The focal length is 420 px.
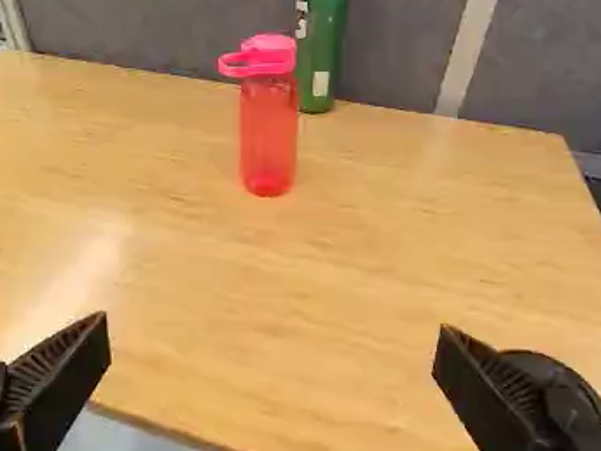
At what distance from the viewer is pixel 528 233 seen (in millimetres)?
501

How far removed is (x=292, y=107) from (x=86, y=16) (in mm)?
592

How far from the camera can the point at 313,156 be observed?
0.591 metres

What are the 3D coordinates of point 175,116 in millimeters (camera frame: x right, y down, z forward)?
(-202, -175, 657)

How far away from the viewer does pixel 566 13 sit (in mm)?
631

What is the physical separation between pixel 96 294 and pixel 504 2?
0.678 metres

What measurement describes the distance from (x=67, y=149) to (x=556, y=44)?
734 millimetres

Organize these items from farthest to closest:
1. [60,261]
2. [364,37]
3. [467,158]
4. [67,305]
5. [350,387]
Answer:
1. [364,37]
2. [467,158]
3. [60,261]
4. [67,305]
5. [350,387]

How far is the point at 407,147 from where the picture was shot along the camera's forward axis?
0.630 m

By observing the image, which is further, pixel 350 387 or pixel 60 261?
pixel 60 261

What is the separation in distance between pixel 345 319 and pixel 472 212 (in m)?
0.244

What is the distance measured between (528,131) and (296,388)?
23.55 inches

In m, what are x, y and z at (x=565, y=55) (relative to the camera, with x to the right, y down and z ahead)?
(0.399, -0.258, 0.663)

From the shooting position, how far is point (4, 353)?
1.030 ft

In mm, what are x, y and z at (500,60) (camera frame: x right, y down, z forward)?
(313, -260, 685)

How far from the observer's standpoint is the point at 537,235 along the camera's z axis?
499mm

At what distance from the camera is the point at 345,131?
0.655 m

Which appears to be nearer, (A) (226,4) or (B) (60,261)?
(B) (60,261)

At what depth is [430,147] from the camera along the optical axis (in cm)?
63.9

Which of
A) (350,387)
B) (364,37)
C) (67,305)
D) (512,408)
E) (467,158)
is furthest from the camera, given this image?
(364,37)

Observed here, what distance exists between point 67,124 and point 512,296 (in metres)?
0.633

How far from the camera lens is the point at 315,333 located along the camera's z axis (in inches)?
14.31
